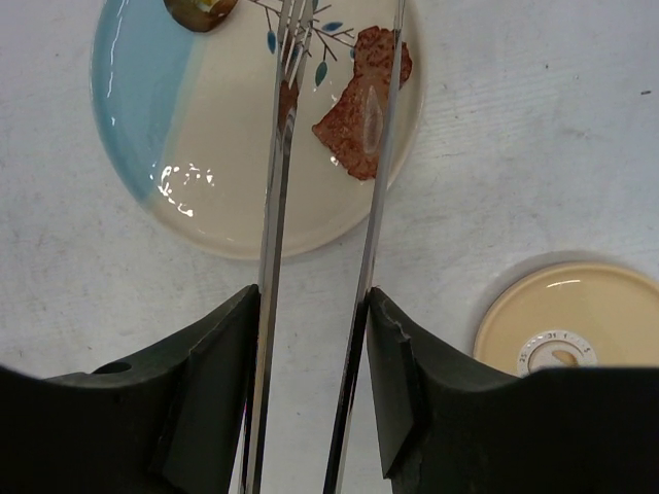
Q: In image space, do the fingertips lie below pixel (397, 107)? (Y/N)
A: Y.
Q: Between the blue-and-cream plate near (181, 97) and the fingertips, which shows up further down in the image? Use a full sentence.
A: In the image, the fingertips appear further down.
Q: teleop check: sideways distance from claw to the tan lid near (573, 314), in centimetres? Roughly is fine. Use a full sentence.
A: Compared with the fingertips, the tan lid near (573, 314) sits off to the side by 14 cm right.
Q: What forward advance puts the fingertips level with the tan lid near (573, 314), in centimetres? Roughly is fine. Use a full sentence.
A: The fingertips would come level with the tan lid near (573, 314) after a forward move of 3 cm.
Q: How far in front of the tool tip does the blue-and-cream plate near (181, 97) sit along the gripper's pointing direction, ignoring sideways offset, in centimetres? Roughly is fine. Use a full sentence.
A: The approach-axis offset between the TCP and the blue-and-cream plate near (181, 97) is 15 cm.
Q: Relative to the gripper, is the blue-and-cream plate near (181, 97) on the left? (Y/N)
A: Y
